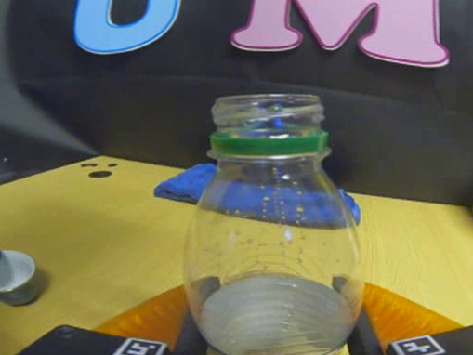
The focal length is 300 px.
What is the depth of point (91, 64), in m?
0.600
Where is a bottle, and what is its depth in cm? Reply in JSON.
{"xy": [275, 286], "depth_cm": 9.0}
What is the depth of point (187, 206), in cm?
54.1
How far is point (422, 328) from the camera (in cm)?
8.9
